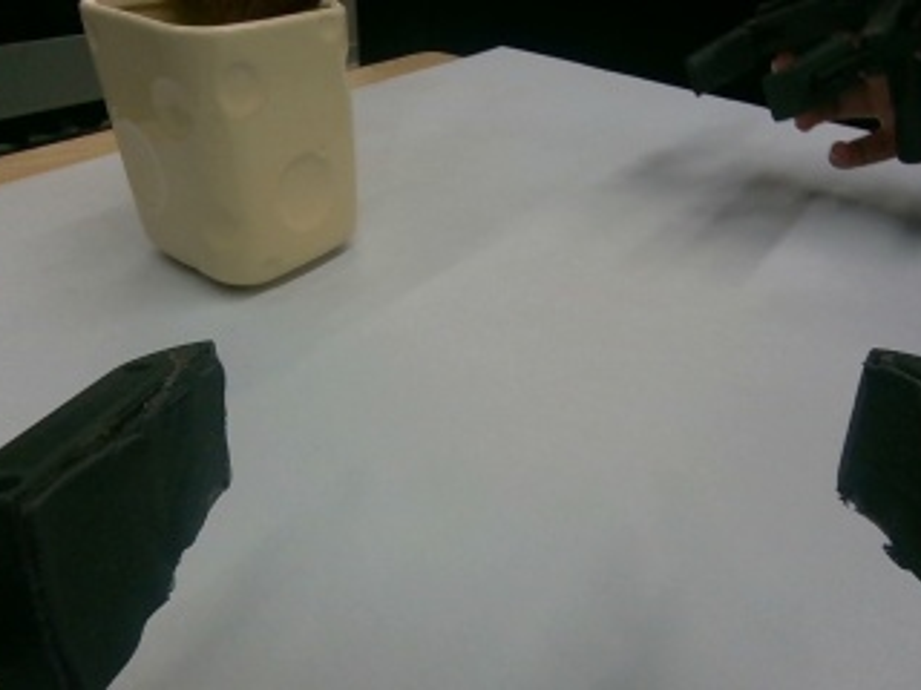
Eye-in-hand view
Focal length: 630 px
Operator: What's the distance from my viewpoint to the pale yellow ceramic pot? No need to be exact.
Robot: Approx. 238 millimeters
